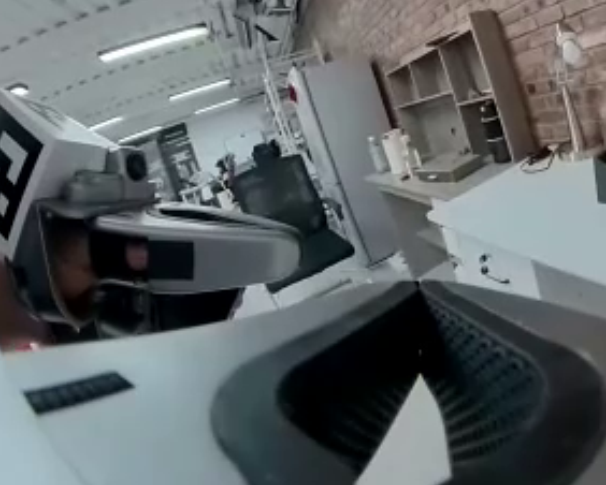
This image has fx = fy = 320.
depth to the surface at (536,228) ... 57 cm
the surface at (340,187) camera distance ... 218 cm
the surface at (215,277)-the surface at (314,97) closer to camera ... The surface at (215,277)
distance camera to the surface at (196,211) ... 22 cm
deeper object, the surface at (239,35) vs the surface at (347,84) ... The surface at (239,35)
